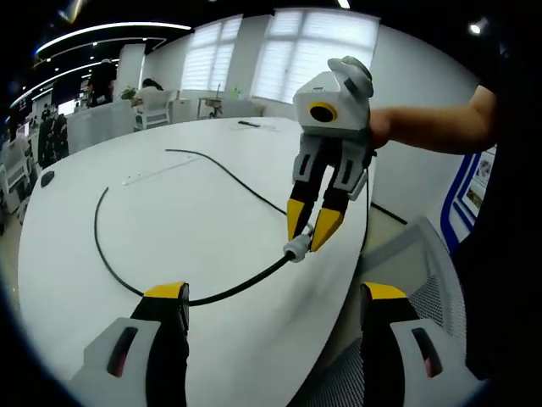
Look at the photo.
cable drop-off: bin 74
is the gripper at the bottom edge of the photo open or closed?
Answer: it's open, with its two jaws spread wide apart.
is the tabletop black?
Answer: no, the tabletop is white.
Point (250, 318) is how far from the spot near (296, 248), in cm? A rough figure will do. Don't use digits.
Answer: Thirteen centimetres.
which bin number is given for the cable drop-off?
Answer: the cable drop-off is bin 74.
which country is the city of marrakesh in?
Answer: morocco
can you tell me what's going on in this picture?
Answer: a hand holds a grey gripper with yellow tips around a light-coloured fitting on a black cable over a white table in an office, with another gripper's jaws in the foreground.
